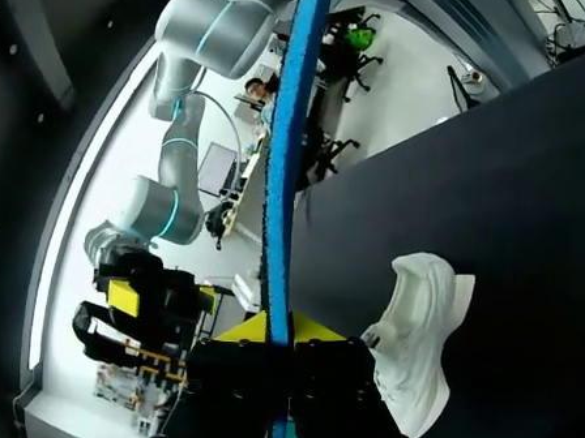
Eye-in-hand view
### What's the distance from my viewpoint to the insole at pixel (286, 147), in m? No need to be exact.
0.07 meters

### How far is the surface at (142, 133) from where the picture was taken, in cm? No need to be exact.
294 centimeters

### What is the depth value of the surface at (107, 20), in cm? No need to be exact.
220 centimeters

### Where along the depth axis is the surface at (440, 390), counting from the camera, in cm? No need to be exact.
28 centimeters

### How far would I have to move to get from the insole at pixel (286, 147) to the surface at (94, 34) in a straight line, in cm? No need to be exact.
388 centimeters

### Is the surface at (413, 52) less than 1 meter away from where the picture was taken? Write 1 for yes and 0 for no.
0

